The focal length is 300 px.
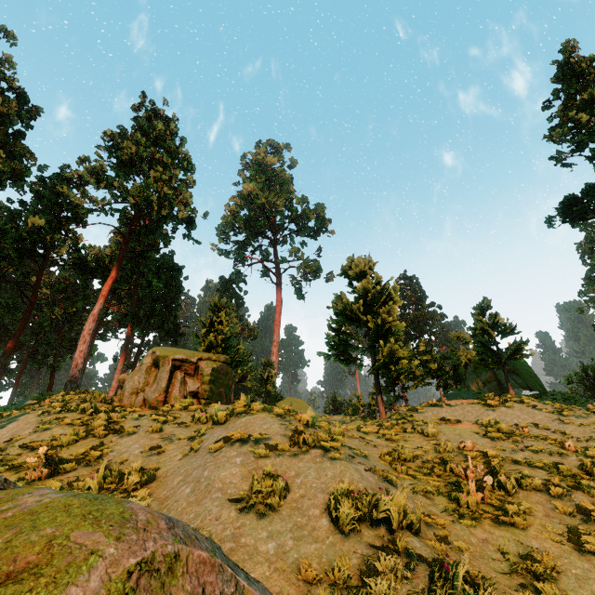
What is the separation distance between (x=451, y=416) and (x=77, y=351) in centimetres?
2430

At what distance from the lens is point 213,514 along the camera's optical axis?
4.68m

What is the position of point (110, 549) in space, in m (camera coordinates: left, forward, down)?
(0.96, 1.52, 1.29)

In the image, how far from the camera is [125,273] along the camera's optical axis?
34.3m

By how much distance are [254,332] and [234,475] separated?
52.8 meters

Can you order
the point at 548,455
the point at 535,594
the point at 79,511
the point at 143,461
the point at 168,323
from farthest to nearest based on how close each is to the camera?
1. the point at 168,323
2. the point at 548,455
3. the point at 143,461
4. the point at 535,594
5. the point at 79,511

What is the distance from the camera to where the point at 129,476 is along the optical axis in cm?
599

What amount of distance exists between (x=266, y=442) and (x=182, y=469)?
6.01ft

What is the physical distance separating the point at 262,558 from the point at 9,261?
41161 mm

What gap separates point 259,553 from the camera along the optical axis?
4043mm

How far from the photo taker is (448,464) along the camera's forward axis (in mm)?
7746

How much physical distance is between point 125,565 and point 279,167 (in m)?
68.8

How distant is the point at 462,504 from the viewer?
5719 millimetres

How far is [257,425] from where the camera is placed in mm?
7543

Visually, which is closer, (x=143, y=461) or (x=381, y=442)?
(x=143, y=461)

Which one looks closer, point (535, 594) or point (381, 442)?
point (535, 594)

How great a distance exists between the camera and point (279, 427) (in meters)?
7.51

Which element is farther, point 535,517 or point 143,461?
point 143,461

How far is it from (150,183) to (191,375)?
18152 mm

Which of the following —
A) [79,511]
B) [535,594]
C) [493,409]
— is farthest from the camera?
[493,409]

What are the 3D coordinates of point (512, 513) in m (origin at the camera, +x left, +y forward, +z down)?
(-3.95, 5.46, 3.97)

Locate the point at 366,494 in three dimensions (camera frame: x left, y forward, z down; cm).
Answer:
(-120, 514, 340)

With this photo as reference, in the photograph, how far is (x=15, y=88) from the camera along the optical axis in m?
28.1
